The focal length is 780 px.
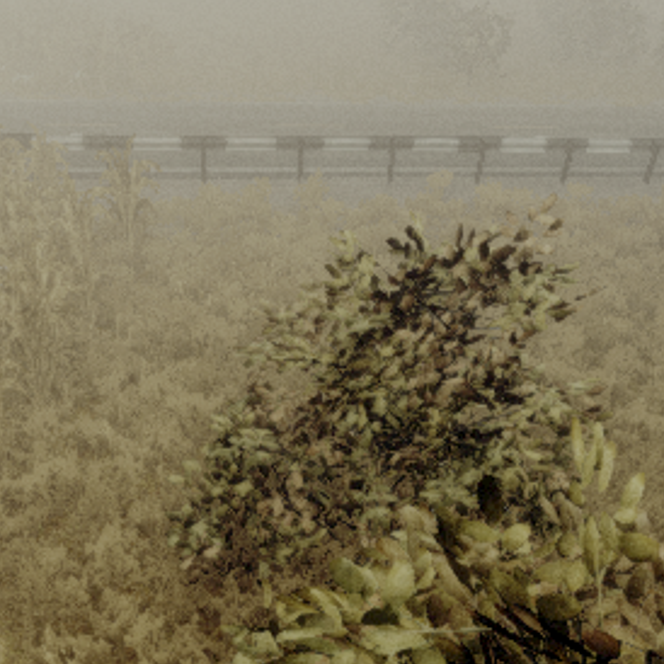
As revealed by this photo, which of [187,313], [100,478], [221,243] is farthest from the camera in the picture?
[221,243]

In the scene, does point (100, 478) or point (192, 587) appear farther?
point (100, 478)

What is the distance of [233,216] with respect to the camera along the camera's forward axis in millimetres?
14767

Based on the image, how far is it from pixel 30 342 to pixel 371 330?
493 centimetres

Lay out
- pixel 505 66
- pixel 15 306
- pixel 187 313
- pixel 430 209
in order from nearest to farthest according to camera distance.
1. pixel 15 306
2. pixel 187 313
3. pixel 430 209
4. pixel 505 66

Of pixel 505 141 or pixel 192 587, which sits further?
pixel 505 141

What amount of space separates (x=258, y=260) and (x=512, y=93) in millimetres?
17849

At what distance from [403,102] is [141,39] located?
8816mm

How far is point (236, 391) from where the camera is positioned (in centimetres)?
900

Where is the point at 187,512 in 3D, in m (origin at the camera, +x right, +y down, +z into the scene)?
(-1.16, 1.45, 5.93)

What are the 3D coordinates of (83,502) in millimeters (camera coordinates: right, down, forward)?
(-2400, 1650, 7074)

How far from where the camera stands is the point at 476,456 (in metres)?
5.21

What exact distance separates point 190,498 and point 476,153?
15.7 m

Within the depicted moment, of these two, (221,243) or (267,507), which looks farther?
(221,243)

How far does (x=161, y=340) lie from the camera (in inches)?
417

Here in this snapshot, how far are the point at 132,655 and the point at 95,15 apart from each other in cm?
3147

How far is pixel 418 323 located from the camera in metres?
5.85

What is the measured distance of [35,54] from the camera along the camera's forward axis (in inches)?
1059

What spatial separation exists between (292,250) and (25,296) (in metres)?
5.58

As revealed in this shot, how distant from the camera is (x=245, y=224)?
47.8ft

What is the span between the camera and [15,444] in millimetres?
7848
